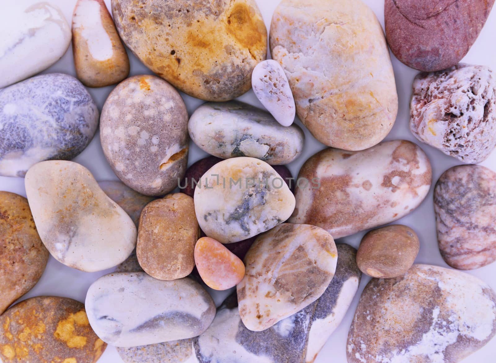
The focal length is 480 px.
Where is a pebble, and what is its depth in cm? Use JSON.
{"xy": [361, 186], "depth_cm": 17.9}
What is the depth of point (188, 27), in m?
0.166
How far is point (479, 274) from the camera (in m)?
0.186
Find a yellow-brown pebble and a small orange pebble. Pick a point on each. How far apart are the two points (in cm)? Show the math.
Yellow-brown pebble: at (168, 237), depth ~ 16.9 cm
Small orange pebble: at (218, 264), depth ~ 16.2 cm
Offset across the image ~ 2.0 cm
Depth offset = 16.9 - 16.2 = 0.7 cm
Straight-line distance = sqrt(offset across the image**2 + depth offset**2) = sqrt(2.0**2 + 0.7**2) = 2.1 cm
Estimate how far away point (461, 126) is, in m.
0.163
